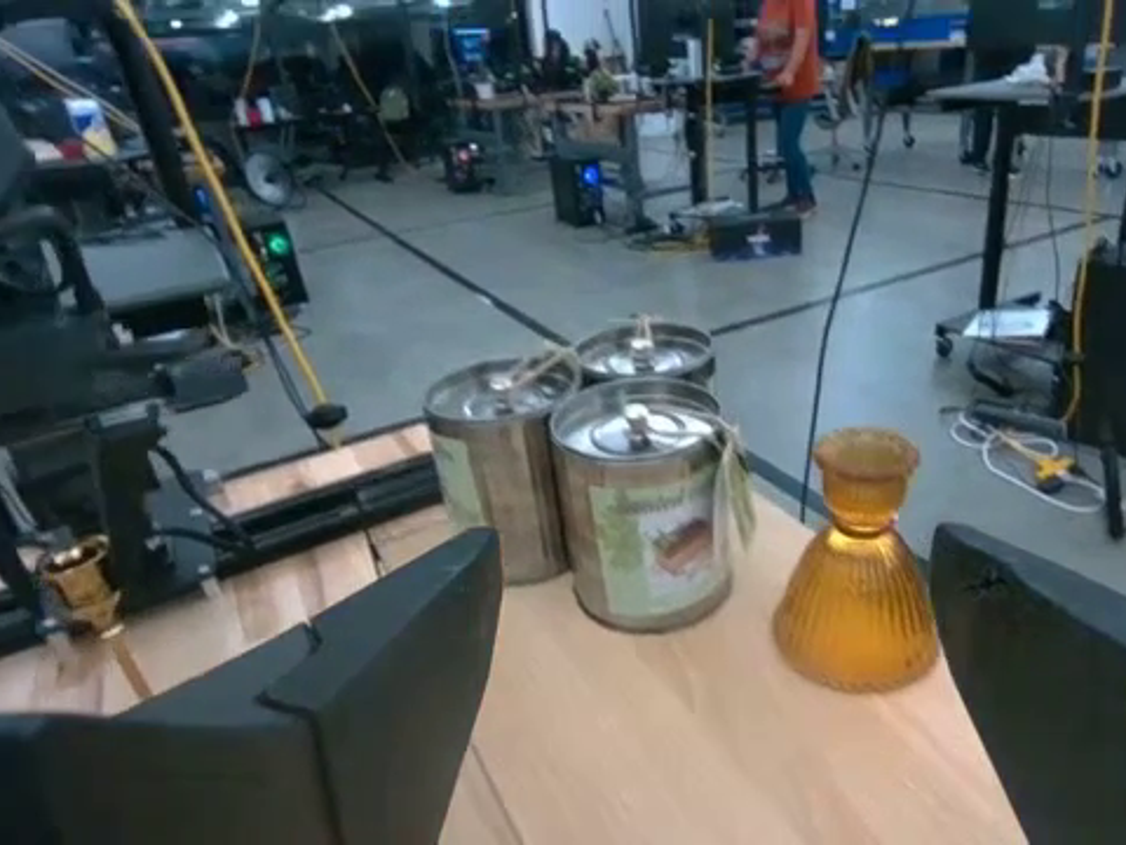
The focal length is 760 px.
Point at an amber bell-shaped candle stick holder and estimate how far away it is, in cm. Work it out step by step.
Pixel: (855, 623)
Endpoints: (835, 433), (861, 692)
Size in the image = sqrt((861 - 835)^2 + (692 - 433)^2) = 260 px
Actual size: about 10.3 cm
Distance from the camera = focal length * actual size / size in the image = 760 * 10.3 / 260 = 30.1 cm
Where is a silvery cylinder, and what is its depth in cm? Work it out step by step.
Pixel: (632, 430)
Endpoints: (632, 378), (650, 629)
Size in the image = sqrt((650 - 632)^2 + (629 - 378)^2) = 252 px
Actual size: about 11.3 cm
Distance from the camera = focal length * actual size / size in the image = 760 * 11.3 / 252 = 34.1 cm
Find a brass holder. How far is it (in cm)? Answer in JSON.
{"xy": [73, 576], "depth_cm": 33.9}
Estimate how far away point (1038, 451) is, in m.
2.30
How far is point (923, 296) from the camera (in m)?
3.65
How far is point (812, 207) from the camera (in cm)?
507.9
